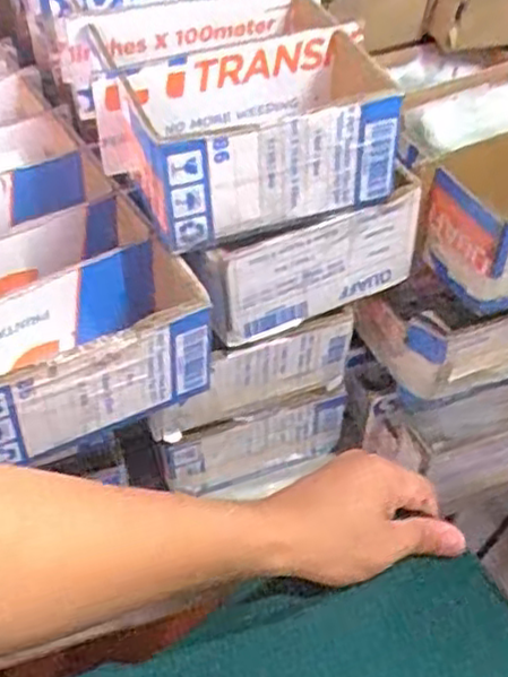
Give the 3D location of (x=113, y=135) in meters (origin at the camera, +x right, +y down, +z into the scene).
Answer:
(-0.092, -0.132, 0.522)

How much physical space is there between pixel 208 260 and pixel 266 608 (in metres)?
0.21

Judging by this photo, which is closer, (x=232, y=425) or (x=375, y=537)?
(x=375, y=537)

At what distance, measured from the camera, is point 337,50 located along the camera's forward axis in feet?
1.80

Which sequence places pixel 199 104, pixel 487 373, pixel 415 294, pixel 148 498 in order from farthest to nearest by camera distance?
1. pixel 415 294
2. pixel 487 373
3. pixel 199 104
4. pixel 148 498

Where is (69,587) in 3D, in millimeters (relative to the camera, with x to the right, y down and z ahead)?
(-86, 115, 357)

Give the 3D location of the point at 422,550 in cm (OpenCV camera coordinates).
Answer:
(10.2, 12.9, 47.1)

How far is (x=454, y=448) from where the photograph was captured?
23.14 inches

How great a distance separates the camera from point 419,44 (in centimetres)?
67.7

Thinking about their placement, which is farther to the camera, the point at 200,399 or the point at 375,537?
the point at 200,399

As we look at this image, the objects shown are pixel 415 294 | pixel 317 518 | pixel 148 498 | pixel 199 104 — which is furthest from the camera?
pixel 415 294

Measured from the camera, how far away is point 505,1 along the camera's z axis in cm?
65.4

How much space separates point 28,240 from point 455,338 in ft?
0.98

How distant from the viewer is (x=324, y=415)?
0.64m

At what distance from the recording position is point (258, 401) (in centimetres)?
59.6

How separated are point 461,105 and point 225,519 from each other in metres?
0.39

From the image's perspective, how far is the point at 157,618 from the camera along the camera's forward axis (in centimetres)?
59.9

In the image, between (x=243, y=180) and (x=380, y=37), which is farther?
(x=380, y=37)

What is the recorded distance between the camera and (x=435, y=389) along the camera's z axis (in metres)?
0.58

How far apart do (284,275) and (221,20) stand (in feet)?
0.66

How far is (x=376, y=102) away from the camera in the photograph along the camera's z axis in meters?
0.47

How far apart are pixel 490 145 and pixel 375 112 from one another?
0.14m

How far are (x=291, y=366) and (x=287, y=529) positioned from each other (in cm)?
17.4
